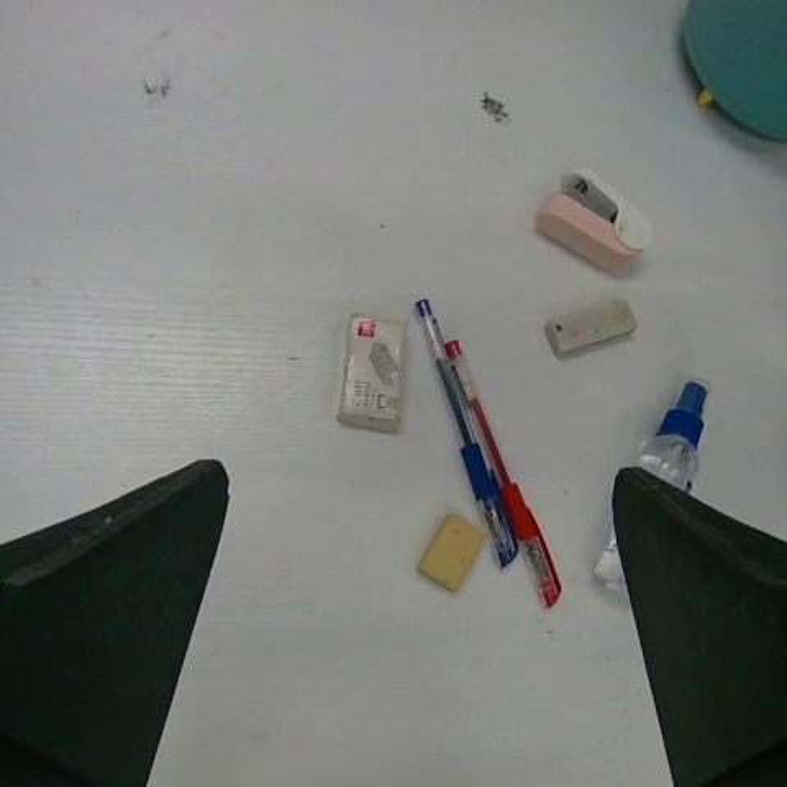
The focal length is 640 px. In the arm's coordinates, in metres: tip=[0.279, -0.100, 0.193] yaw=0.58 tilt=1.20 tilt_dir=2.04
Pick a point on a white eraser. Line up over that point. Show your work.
White eraser: pixel (371, 397)
Where the gripper would land: (324, 543)
Gap right in the image ≈ 0.017 m
Gap up in the image ≈ 0.070 m
Image right, in the arm's axes = (cos(yaw), sin(yaw)) = (cos(0.58), sin(0.58)) = (0.836, 0.548)
Image up, in the arm's axes = (-sin(yaw), cos(yaw)) = (-0.548, 0.836)
Move = gap right × image right + gap up × image up = 0.017 × (0.836, 0.548) + 0.070 × (-0.548, 0.836) = (-0.024, 0.068) m
Target = tip + move = (0.279, -0.100) + (-0.024, 0.068) = (0.255, -0.032) m
Length of the move = √((-0.024)² + 0.068²) = 0.072 m
Lined up already (within 0.02 m)? 0.072 ≥ 0.02, so no
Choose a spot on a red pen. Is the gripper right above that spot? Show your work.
Red pen: pixel (528, 532)
Where the gripper would land: (324, 543)
Gap right in the image ≈ 0.104 m
Gap up in the image ≈ 0.008 m
Image right, in the arm's axes = (cos(yaw), sin(yaw)) = (cos(0.58), sin(0.58)) = (0.836, 0.548)
Image up, in the arm's axes = (-sin(yaw), cos(yaw)) = (-0.548, 0.836)
Move = gap right × image right + gap up × image up = 0.104 × (0.836, 0.548) + 0.008 × (-0.548, 0.836) = (0.083, 0.064) m
Target = tip + move = (0.279, -0.100) + (0.083, 0.064) = (0.362, -0.036) m
Length of the move = √(0.083² + 0.064²) = 0.105 m
Lined up (within 0.02 m)? 0.105 ≥ 0.02, so no
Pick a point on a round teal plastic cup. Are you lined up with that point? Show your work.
Round teal plastic cup: pixel (776, 64)
Where the gripper would land: (324, 543)
Gap right in the image ≈ 0.253 m
Gap up in the image ≈ 0.292 m
Image right, in the arm's axes = (cos(yaw), sin(yaw)) = (cos(0.58), sin(0.58)) = (0.836, 0.548)
Image up, in the arm's axes = (-sin(yaw), cos(yaw)) = (-0.548, 0.836)
Move = gap right × image right + gap up × image up = 0.253 × (0.836, 0.548) + 0.292 × (-0.548, 0.836) = (0.051, 0.383) m
Target = tip + move = (0.279, -0.100) + (0.051, 0.383) = (0.330, 0.283) m
Length of the move = √(0.051² + 0.383²) = 0.386 m
Lined up (within 0.02 m)? 0.386 ≥ 0.02, so no
